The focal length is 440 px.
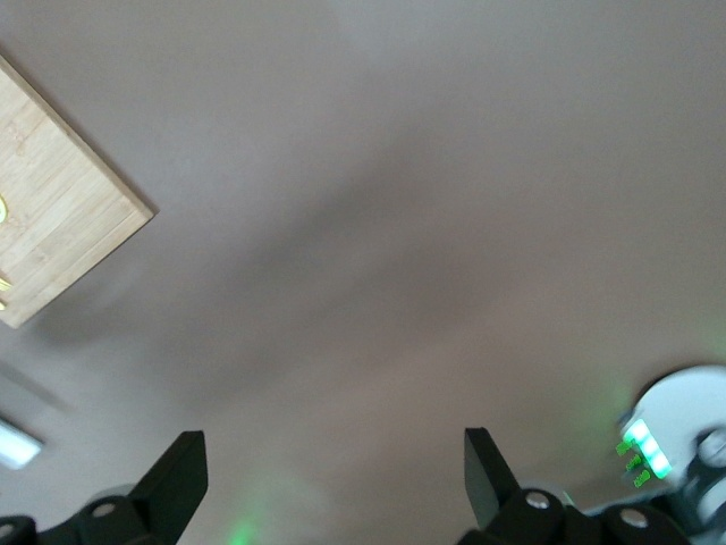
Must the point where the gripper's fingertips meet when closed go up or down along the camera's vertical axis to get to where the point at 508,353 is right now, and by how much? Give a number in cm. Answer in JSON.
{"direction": "down", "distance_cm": 5.0}

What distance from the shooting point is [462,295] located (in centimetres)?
56.8

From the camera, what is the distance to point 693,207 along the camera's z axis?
0.482m

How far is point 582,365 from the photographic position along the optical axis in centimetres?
60.1

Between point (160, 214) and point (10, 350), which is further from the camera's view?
point (10, 350)

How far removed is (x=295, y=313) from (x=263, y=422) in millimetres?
237

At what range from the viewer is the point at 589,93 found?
0.438 meters

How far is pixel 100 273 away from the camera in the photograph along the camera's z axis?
609mm

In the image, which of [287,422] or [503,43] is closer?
[503,43]

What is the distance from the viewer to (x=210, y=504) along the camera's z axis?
86.8 cm

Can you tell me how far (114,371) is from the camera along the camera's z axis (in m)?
0.706

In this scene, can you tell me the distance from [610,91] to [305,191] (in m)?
0.338

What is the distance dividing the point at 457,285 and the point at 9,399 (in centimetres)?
80.2

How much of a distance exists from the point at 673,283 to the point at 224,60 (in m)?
0.577

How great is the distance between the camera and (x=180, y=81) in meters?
0.474

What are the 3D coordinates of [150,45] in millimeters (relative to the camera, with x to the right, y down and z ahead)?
(-228, -241, 460)

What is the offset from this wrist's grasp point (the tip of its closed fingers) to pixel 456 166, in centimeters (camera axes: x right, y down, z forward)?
(11.2, -18.0, 32.4)

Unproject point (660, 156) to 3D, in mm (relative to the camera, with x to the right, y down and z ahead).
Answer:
(312, -125, 459)

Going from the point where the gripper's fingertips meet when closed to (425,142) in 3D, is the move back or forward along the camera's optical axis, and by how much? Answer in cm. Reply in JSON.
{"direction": "forward", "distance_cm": 31.5}

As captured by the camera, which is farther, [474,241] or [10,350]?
[10,350]

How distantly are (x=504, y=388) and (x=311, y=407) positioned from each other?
297 mm

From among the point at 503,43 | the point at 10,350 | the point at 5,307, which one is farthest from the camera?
the point at 10,350

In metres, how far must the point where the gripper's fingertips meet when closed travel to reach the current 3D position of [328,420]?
0.574

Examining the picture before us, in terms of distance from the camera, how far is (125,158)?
0.523 metres

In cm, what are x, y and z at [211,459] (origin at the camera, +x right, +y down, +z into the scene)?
(-28.0, 33.6, 79.4)

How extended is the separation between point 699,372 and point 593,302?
0.204m

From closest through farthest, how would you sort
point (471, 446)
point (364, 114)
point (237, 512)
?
point (471, 446) < point (364, 114) < point (237, 512)
